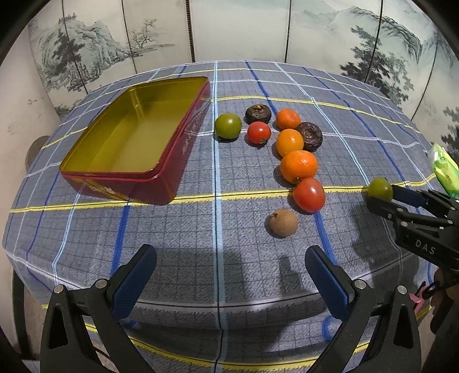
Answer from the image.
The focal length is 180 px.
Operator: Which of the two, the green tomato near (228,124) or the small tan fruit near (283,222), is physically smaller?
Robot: small tan fruit
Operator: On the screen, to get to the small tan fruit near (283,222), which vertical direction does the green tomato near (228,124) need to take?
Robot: down
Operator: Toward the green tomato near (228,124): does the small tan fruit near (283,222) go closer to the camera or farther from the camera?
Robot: farther
